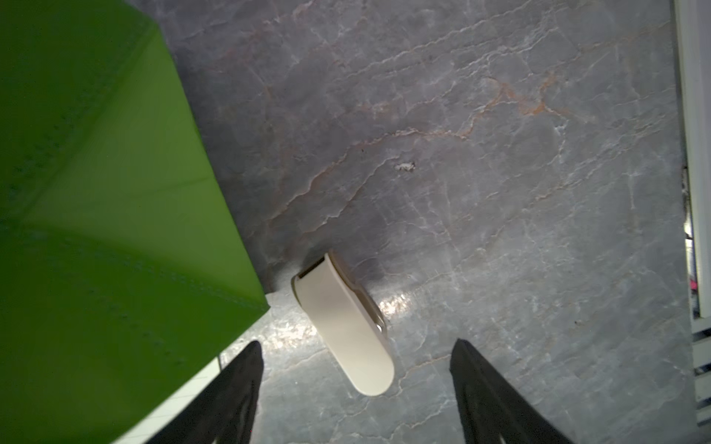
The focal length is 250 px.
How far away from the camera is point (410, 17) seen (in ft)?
0.47

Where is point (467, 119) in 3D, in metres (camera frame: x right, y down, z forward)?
(0.067, -0.055, 0.152)

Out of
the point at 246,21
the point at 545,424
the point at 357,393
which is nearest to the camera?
the point at 545,424

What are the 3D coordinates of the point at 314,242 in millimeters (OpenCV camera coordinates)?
(-26, 15, 150)

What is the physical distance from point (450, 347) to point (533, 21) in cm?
19.7

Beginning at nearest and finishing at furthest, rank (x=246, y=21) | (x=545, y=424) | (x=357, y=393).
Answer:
1. (x=545, y=424)
2. (x=246, y=21)
3. (x=357, y=393)

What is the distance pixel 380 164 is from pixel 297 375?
0.436 feet

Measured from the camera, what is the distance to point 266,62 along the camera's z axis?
13.8cm

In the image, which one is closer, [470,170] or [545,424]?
[545,424]

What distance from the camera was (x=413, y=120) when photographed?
14.9 centimetres

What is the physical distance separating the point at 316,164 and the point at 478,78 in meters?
0.11

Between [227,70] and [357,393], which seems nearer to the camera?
[227,70]

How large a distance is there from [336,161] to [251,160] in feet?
0.16

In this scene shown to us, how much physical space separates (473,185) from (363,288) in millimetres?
91

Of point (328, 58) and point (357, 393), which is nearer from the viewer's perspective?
point (328, 58)

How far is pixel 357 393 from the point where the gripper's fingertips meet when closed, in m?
0.09

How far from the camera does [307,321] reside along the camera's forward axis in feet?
0.51

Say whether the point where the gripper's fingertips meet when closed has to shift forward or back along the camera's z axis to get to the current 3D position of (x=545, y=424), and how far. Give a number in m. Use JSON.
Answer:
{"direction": "back", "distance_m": 0.043}

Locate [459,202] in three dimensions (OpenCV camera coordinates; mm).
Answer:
(64, -8, 156)

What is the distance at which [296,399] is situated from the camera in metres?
0.16

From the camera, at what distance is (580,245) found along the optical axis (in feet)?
0.55

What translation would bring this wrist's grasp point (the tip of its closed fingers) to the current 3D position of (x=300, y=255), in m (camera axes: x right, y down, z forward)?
(-0.035, -0.029, 0.055)

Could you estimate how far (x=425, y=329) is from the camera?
0.16 metres

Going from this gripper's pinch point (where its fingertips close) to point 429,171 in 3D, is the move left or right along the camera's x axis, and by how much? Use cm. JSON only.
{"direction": "right", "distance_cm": 4.3}

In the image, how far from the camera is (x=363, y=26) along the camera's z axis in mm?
141

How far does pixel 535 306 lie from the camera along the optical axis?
6.64 inches

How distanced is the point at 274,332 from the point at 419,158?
13.3 cm
